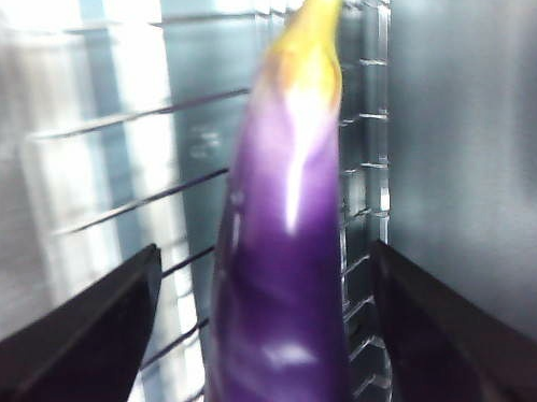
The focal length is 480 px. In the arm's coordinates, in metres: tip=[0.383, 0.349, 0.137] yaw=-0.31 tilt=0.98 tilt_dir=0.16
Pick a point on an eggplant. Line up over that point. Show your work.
Eggplant: at (288, 241)
Where the gripper would land: (53, 220)
Offset right in the image ≈ -0.018 m (as if seen from straight overhead; perspective puts the point's pixel right of the landing spot)
Offset up in the image ≈ 0.010 m (as if seen from straight overhead; perspective puts the point's pixel below the landing spot)
Image right, in the arm's axes = (cos(yaw), sin(yaw)) = (cos(-0.31), sin(-0.31)) = (0.952, -0.305)
Image up, in the arm's axes = (-sin(yaw), cos(yaw)) = (0.305, 0.952)
Move = offset right × image right + offset up × image up = -0.018 × (0.952, -0.305) + 0.010 × (0.305, 0.952) = (-0.014, 0.015) m
Goal = tip + move = (0.383, 0.349) + (-0.014, 0.015) = (0.369, 0.364) m
Distance to move = √((-0.014)² + 0.015²) = 0.021 m
Lined up before moving (within 0.02 m)? 0.021 ≥ 0.02, so no
